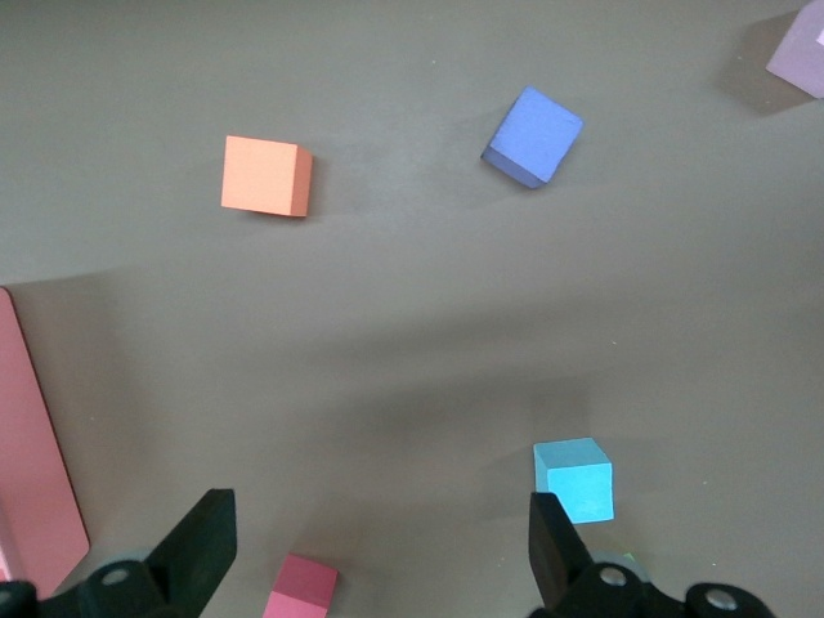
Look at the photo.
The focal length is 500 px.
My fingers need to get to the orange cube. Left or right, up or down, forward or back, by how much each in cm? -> 11.7cm to the left, 15.6cm up, 27.0cm forward.
